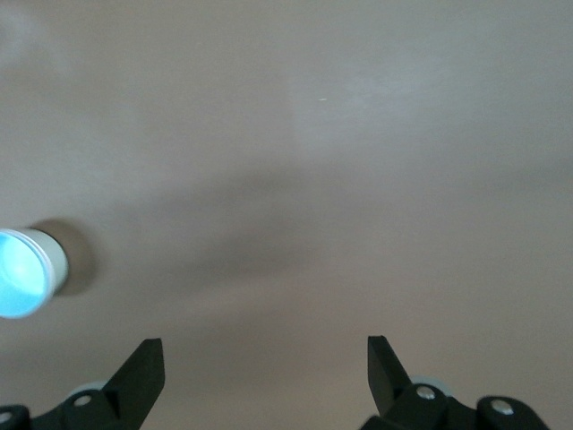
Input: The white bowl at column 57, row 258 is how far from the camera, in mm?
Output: 489
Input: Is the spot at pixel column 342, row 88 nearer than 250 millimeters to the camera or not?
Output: Nope.
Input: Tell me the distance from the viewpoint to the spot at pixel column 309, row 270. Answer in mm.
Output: 483
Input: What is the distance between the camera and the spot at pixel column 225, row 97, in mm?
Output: 445
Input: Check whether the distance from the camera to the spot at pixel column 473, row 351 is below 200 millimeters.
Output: Nope.
